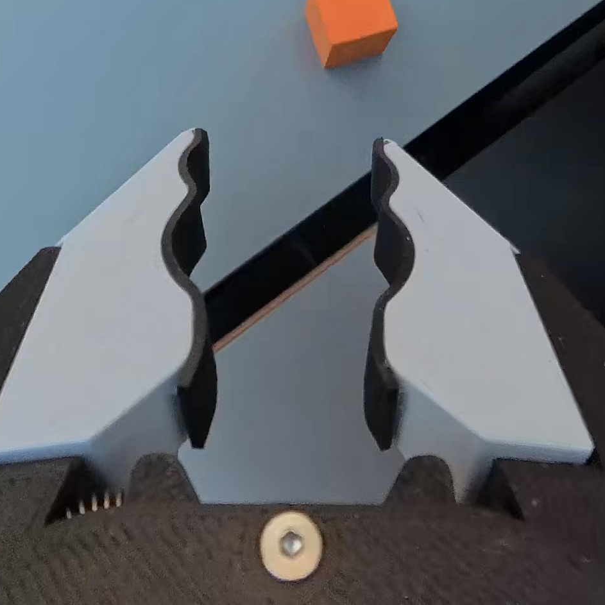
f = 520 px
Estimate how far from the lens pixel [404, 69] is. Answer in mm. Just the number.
195

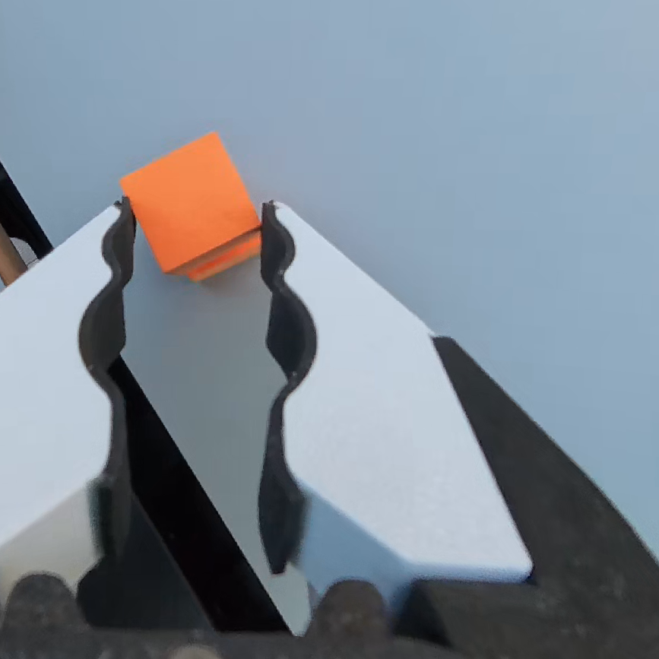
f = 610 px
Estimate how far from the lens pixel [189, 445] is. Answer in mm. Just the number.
194

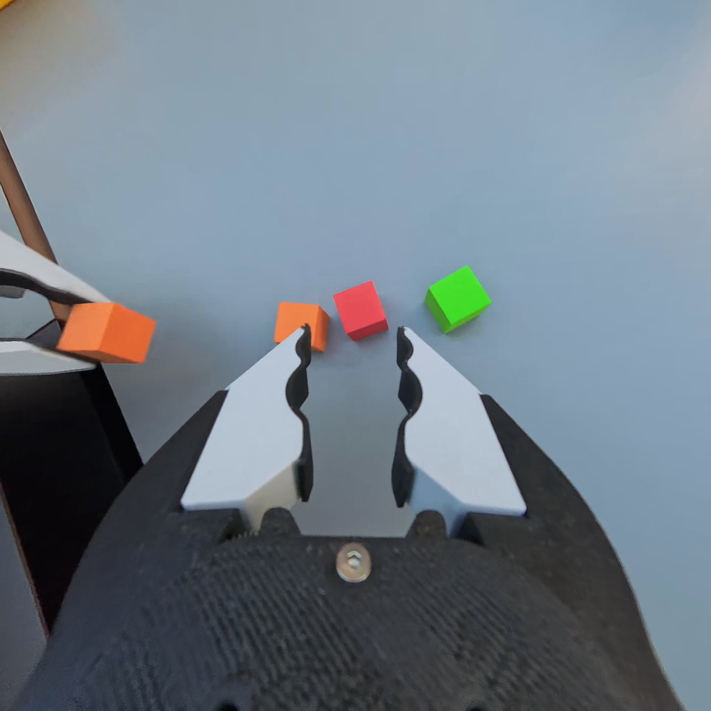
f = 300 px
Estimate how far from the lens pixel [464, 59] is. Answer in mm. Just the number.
212

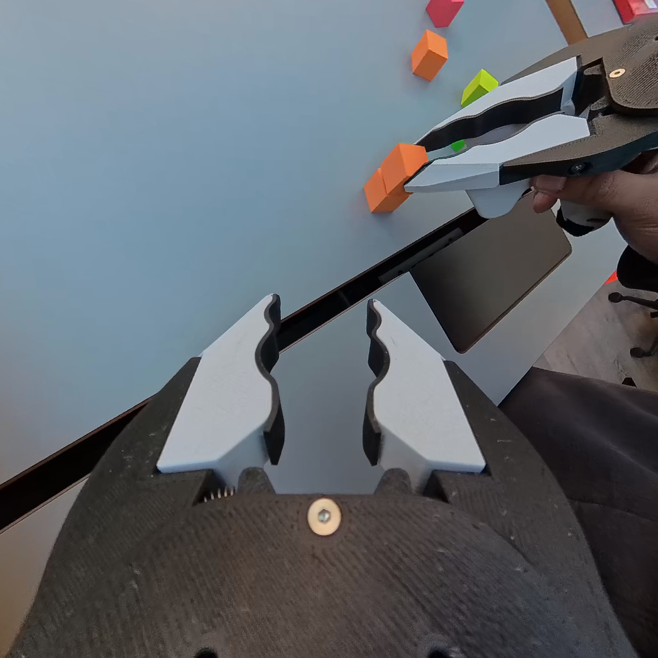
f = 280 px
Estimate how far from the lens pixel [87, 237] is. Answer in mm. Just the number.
168

